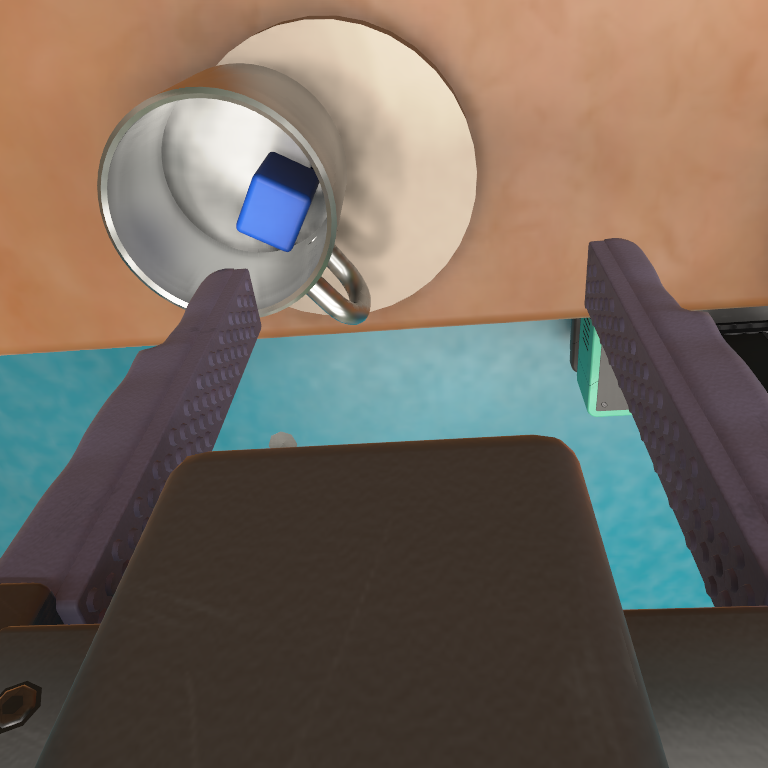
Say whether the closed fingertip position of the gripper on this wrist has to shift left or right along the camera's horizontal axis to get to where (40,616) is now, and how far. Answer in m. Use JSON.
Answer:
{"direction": "left", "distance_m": 0.049}

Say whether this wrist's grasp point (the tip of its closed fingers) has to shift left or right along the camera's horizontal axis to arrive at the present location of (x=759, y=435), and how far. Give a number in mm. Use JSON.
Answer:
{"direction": "right", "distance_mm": 44}

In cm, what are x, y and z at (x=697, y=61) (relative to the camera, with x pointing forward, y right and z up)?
(31.9, 14.7, 15.2)

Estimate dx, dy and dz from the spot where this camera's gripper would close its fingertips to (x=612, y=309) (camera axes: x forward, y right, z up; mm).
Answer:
(-29, 38, -9)

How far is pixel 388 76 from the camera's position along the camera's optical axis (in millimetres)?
316

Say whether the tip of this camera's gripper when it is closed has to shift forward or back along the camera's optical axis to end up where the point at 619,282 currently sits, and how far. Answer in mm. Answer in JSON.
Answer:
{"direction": "back", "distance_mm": 28}

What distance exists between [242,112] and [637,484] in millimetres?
1431

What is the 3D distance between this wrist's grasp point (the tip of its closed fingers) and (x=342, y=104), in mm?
193

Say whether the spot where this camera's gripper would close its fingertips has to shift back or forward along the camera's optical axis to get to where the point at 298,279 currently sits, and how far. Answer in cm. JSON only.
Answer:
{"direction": "forward", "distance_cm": 14.6}

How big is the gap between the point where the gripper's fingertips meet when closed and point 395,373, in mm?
1245

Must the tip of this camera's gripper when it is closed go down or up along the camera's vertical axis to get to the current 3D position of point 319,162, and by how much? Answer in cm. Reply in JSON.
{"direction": "up", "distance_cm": 6.4}

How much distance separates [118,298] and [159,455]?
32.6cm

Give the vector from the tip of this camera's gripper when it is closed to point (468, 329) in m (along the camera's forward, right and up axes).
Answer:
(1.178, 0.159, 0.084)

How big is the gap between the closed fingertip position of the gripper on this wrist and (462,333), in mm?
1195

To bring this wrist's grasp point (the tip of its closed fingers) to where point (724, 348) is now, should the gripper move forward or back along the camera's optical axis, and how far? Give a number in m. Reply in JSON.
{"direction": "back", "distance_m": 0.053}

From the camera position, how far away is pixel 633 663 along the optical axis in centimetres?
3.5

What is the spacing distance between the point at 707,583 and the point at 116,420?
94 millimetres

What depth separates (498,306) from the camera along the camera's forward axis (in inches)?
15.59

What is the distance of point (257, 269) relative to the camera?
0.345 meters

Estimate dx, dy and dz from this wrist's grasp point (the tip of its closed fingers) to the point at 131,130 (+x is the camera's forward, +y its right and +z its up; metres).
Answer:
(0.107, -0.110, 0.078)
